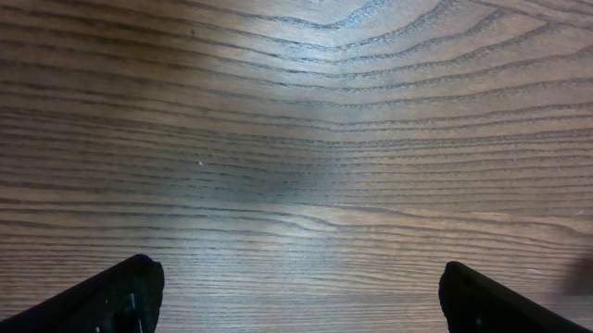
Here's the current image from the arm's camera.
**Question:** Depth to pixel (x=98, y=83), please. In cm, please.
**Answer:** 13.5cm

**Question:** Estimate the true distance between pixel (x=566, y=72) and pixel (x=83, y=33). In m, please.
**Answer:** 0.253m

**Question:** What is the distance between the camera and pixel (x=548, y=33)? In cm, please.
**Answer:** 16.3cm

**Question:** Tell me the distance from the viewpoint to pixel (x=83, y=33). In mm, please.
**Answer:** 127mm

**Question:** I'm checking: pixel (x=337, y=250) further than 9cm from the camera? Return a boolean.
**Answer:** true

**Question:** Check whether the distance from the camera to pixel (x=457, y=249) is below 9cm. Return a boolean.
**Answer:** false

